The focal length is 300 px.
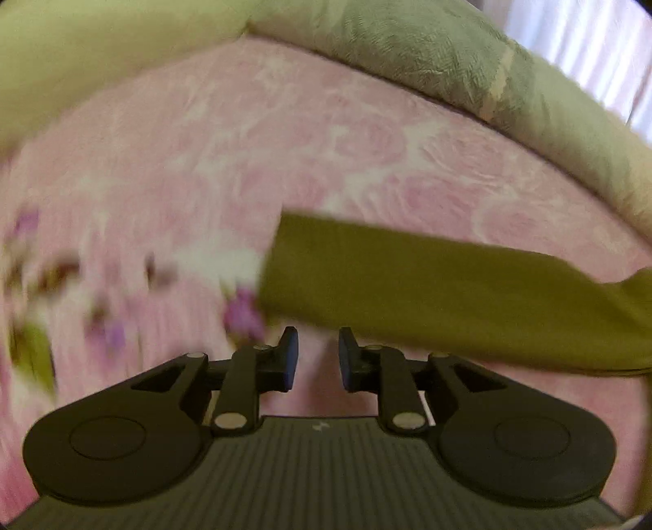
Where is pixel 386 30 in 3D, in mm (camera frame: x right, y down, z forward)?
(121, -411, 416)

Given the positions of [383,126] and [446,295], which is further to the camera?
[383,126]

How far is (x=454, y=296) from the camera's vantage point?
0.212m

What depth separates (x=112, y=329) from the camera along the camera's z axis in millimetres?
171

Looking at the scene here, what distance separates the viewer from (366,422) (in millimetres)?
61

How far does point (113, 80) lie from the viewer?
411 millimetres

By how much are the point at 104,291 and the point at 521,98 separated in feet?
1.936

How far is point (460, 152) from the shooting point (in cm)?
36.6

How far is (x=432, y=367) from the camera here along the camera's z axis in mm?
89

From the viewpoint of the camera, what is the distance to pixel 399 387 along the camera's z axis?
0.250 feet

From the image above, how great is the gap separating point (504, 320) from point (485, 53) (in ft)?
1.666

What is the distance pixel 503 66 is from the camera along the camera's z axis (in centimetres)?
39.2

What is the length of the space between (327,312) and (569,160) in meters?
0.455

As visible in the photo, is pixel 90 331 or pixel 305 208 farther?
pixel 305 208

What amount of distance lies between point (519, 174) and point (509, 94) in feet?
0.465

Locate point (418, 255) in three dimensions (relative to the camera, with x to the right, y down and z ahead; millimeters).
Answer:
(78, -5, 232)

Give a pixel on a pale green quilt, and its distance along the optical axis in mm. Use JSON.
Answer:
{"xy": [468, 69], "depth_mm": 381}

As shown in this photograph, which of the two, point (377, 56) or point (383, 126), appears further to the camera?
point (377, 56)
